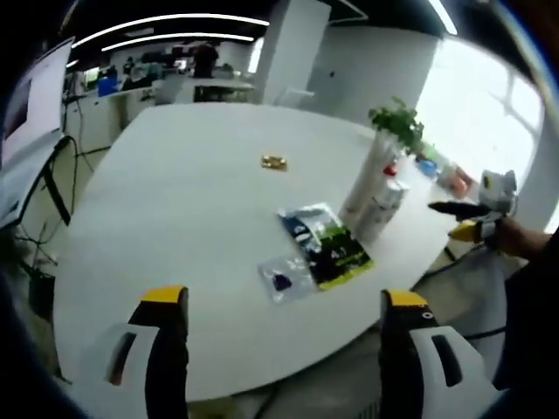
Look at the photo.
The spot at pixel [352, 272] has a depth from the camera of 26.8 centimetres.
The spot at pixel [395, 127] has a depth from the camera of 81.8 centimetres.
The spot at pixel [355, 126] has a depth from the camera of 132.8 centimetres.
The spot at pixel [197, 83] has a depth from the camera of 183.9 centimetres.
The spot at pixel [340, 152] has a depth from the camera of 67.6 centimetres.
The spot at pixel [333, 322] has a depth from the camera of 20.2 centimetres.
